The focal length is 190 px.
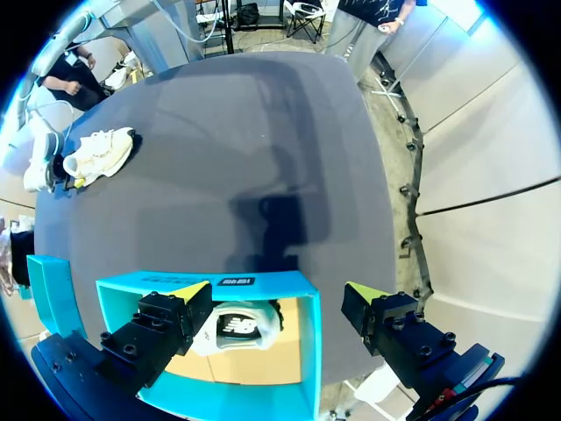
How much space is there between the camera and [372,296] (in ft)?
0.26

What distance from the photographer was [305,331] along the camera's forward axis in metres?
0.27

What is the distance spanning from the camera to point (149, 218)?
1.127ft

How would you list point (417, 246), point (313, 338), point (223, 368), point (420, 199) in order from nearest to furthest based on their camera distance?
point (313, 338) < point (223, 368) < point (420, 199) < point (417, 246)

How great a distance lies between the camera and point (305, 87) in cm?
41.0

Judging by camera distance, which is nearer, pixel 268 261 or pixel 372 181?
pixel 268 261

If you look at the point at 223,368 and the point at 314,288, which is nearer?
the point at 314,288

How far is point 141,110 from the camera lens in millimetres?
378

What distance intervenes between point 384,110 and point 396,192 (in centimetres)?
81.5

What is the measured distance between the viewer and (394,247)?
368 millimetres

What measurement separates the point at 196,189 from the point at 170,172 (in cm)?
8.4

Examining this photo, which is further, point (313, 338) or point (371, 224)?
point (371, 224)

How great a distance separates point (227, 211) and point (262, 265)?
0.12m

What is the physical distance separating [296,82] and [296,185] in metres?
0.30

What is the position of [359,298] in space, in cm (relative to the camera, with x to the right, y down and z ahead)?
(4.1, 4.3, 8.2)

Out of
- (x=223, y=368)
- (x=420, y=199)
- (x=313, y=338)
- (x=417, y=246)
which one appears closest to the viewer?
(x=313, y=338)

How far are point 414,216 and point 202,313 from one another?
5.130 ft

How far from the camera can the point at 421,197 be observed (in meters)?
1.06

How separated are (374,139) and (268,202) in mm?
317

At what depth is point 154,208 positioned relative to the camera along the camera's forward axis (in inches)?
13.68

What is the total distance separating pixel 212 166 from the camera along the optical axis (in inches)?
14.45

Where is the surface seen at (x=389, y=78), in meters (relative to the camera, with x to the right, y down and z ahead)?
(1.173, -1.446, 1.305)

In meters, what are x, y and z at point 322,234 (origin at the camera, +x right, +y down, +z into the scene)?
(0.085, 0.040, 0.362)
